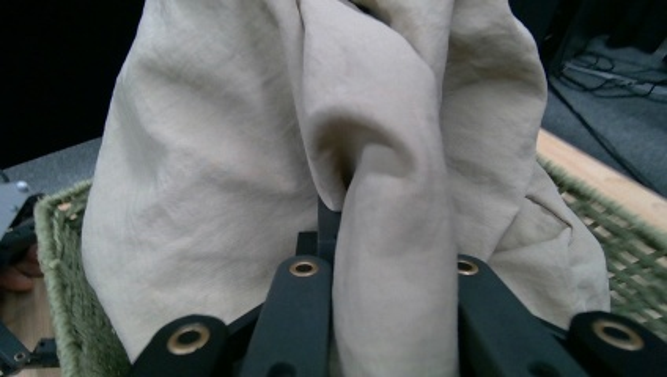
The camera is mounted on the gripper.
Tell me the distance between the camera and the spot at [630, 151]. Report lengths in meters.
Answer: 1.28
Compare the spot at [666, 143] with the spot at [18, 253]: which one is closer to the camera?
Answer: spot at [18, 253]
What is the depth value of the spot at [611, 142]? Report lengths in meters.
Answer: 1.31
